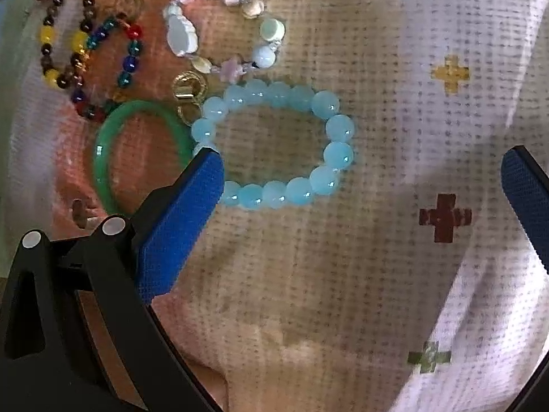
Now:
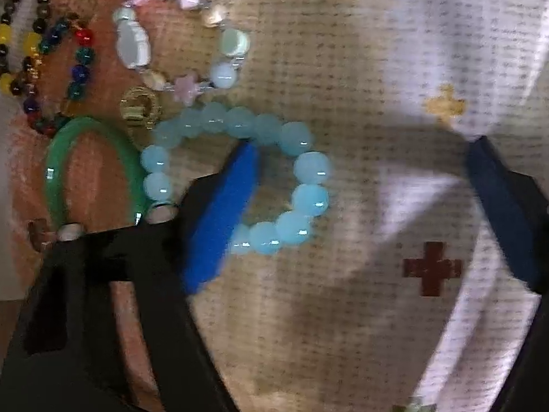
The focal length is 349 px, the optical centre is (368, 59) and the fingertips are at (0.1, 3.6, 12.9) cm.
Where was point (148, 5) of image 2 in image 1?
[193, 3]
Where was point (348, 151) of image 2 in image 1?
[369, 114]
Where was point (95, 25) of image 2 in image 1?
[143, 21]
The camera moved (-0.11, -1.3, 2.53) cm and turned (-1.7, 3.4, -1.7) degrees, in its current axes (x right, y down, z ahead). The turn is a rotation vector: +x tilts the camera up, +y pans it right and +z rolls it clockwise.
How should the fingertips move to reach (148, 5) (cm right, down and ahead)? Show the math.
In image 1: (193, 3)
Lens distortion: noticeable, but triangulation still works here
With the camera's turn undone = (193, 3) rotated by (1.7, -3.4, 1.7) degrees = (167, -15)
Disparity in y = -15 − 5 = -20 px
Pixels from centre = -15 − 59 = -74 px
Depth = (focal length × move down − pixels from centre × move ahead) / disparity = (349 × (-1.3) − (-74) × 2.53) / (-20) = (-453.7 − (-187.22)) / (-20) = -266.48 / (-20) = 13.3 cm
Right of the camera ≈ -9.9 cm
Down from the camera ≈ -2.4 cm
Offset = (right, down, depth) − fingertips = (-9.9, -2.4, 13.3) − (0.1, 3.6, 12.9) = (-10.0, -6.0, 0.4) cm
Would closing now pinch that exact spot? no
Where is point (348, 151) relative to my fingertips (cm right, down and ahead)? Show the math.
In image 1: (369, 114)
Lens distortion: small
With the camera's turn undone = (369, 114) rotated by (1.7, -3.4, 1.7) degrees = (347, 103)
Disparity in y = 103 − 151 = -48 px
Pixels from centre = 103 − 59 = 44 px
Depth = (focal length × move down − pixels from centre × move ahead) / disparity = (349 × (-1.3) − 44 × 2.53) / (-48) = (-453.7 − 111.32) / (-48) = -565.02 / (-48) = 11.8 cm
Right of the camera = (x − centre x) × depth / focal length = (348 − 368) × 11.8 / 349 = -0.7 cm
Down from the camera = (y − centre y) × depth / focal length = (151 − 59) × 11.8 / 349 = 3.1 cm
Offset = (right, down, depth) − fingertips = (-0.7, 3.1, 11.8) − (0.1, 3.6, 12.9) = (-0.8, -0.5, -1.1) cm
Would closing now pinch that exact spot? yes
